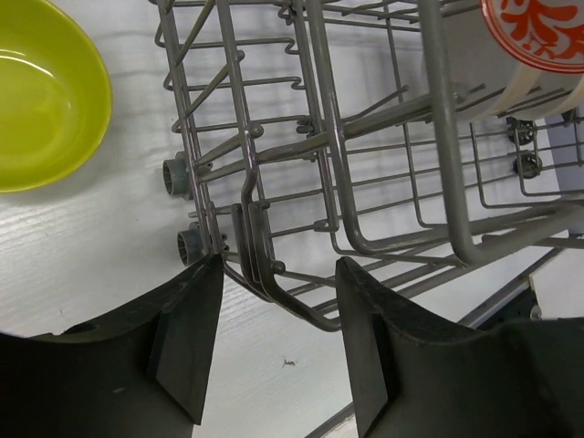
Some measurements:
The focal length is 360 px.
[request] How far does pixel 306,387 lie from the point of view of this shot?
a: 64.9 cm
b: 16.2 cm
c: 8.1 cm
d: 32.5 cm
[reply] d
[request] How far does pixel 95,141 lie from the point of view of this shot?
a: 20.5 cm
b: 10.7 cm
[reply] a
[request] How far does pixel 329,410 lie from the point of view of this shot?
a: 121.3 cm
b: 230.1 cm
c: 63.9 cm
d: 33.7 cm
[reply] d
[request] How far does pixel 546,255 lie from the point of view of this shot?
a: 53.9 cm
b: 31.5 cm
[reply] a
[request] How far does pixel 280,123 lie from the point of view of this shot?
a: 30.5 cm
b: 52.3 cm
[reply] a
